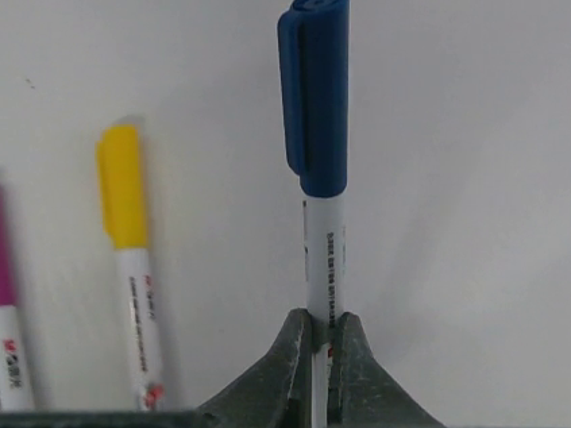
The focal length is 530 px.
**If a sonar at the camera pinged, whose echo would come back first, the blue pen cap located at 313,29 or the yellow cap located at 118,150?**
the blue pen cap

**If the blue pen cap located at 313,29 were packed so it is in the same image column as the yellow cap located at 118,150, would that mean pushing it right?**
no

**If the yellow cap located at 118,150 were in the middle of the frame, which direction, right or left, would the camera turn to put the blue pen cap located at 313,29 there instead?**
right

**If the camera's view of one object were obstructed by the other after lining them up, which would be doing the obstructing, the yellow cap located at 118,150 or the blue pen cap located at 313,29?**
the blue pen cap

